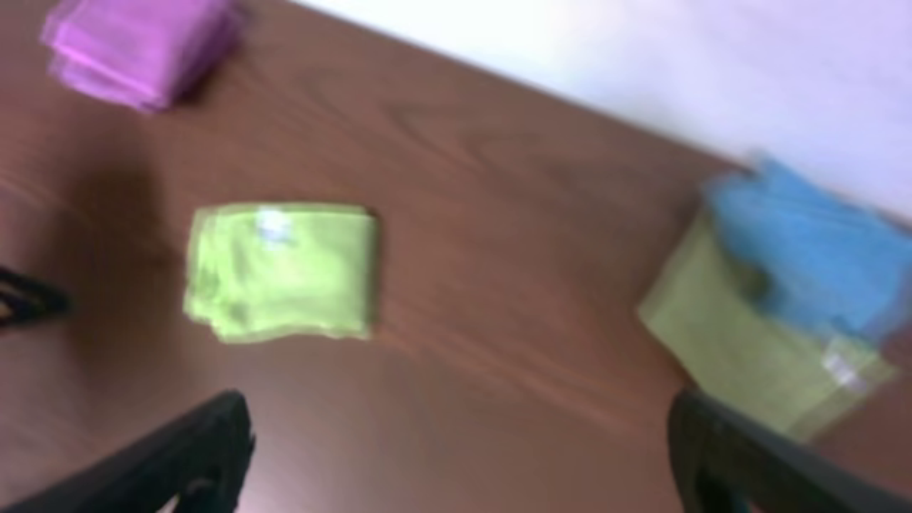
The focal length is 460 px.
length the cloth at column 280, row 268 please
Give it in cm. Return JSON.
=> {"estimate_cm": 17.6}
What does the cloth at column 280, row 268 measure across? Give it in cm. Return JSON.
=> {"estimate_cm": 12.3}
